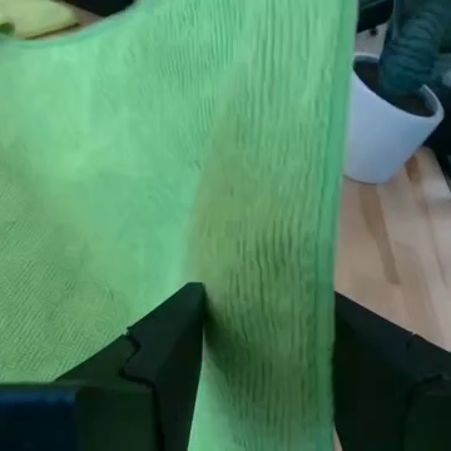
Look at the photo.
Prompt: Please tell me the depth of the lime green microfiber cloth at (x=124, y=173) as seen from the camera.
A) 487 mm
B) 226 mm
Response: B

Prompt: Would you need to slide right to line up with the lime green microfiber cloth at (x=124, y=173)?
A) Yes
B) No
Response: B

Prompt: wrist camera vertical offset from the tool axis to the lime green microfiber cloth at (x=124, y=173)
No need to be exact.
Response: 8 mm up

